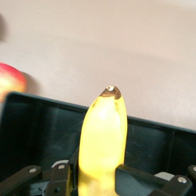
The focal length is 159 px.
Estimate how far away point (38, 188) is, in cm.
10.5
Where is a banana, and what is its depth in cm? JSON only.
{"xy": [102, 139], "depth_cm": 11.0}
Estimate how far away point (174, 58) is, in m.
0.347
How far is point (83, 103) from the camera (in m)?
0.343
